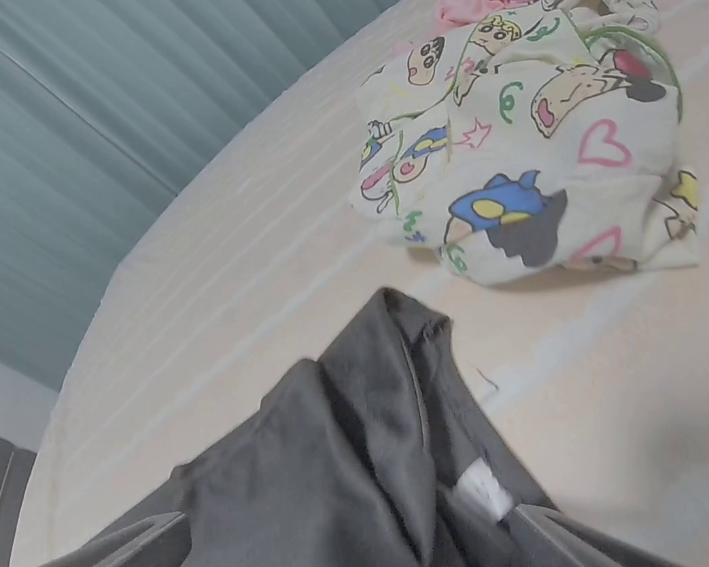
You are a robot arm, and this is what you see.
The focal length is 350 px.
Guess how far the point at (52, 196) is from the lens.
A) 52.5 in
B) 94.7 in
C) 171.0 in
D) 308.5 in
A) 52.5 in
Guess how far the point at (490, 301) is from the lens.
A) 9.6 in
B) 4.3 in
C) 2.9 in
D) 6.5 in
D) 6.5 in
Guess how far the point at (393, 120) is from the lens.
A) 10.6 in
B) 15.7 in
A) 10.6 in
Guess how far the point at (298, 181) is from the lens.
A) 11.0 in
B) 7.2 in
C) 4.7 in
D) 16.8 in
D) 16.8 in
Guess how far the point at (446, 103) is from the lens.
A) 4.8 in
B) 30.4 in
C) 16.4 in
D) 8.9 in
D) 8.9 in
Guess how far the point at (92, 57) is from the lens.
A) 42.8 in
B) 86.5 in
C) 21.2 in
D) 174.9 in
A) 42.8 in
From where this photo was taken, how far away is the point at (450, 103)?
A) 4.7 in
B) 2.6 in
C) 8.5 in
C) 8.5 in
